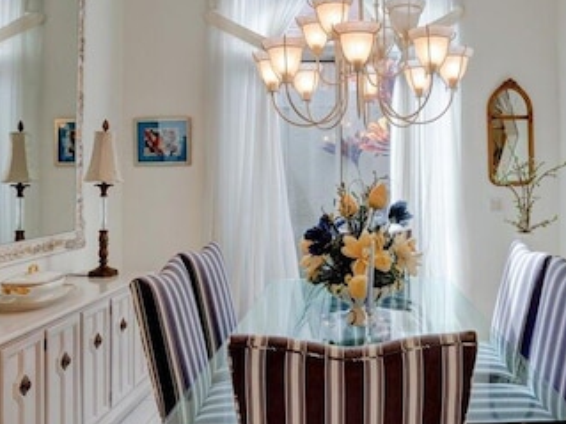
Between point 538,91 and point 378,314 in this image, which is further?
point 538,91

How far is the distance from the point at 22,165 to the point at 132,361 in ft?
3.92

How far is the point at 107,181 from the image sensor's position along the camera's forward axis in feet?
11.1

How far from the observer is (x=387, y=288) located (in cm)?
215

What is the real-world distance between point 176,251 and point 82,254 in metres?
0.71

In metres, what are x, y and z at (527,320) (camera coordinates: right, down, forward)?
(0.98, 0.43, 2.14)

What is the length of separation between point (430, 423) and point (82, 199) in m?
2.89

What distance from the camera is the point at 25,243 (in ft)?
9.77

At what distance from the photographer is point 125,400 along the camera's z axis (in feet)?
10.5

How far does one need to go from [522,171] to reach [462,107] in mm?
619

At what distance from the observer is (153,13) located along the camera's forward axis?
4.12m

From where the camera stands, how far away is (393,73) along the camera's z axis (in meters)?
3.47

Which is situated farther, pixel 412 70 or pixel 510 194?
pixel 510 194

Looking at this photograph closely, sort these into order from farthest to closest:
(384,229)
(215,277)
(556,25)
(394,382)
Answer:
(556,25) → (215,277) → (384,229) → (394,382)

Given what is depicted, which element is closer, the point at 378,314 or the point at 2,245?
the point at 378,314

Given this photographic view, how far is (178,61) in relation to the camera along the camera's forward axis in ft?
13.4

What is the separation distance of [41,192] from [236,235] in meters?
1.29

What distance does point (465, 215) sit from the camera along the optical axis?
12.5 feet

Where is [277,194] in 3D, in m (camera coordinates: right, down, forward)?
(-0.02, -0.13, 3.94)

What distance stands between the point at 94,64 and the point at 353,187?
6.09 ft

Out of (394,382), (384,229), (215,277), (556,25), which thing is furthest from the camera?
(556,25)

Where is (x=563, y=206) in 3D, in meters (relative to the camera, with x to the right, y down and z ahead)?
(1.95, -0.04, 3.67)

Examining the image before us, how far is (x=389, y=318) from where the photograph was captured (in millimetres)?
2245
